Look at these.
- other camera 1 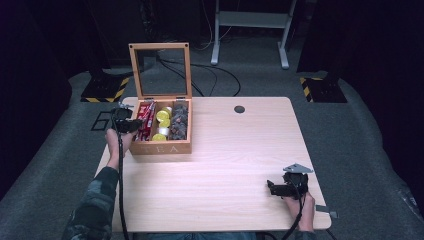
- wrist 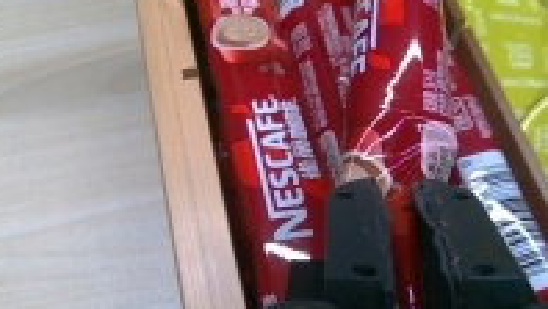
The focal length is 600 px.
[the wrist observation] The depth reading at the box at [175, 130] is 0.142 metres.
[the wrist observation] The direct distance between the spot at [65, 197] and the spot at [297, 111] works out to 0.111 metres.
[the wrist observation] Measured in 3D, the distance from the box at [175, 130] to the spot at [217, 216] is 0.025 metres.
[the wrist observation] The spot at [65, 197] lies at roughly 0.222 metres from the camera.
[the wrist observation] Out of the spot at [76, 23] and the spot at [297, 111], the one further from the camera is the spot at [76, 23].
